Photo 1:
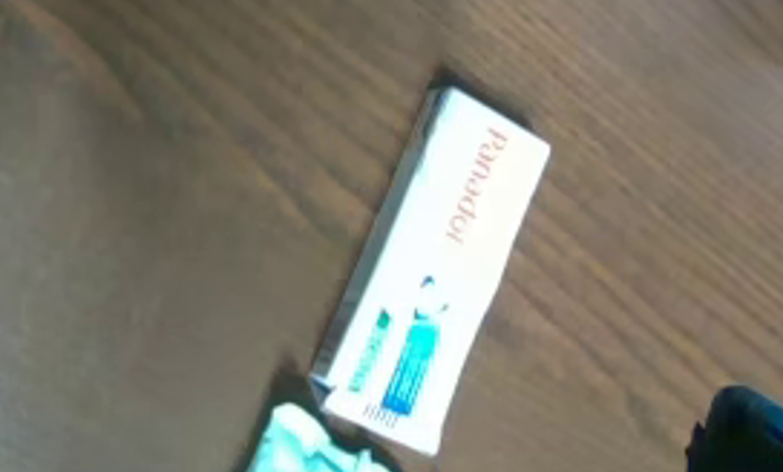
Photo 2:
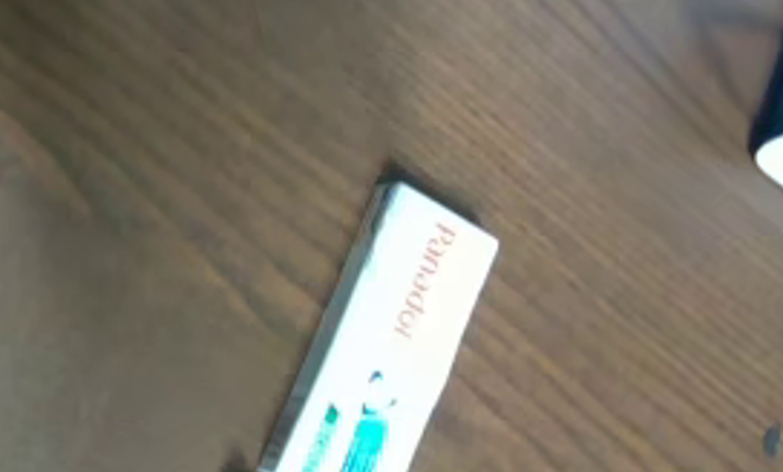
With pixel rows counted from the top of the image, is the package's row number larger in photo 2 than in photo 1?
yes

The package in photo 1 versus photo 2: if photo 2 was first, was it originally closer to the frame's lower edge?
yes

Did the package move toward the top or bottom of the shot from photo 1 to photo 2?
bottom

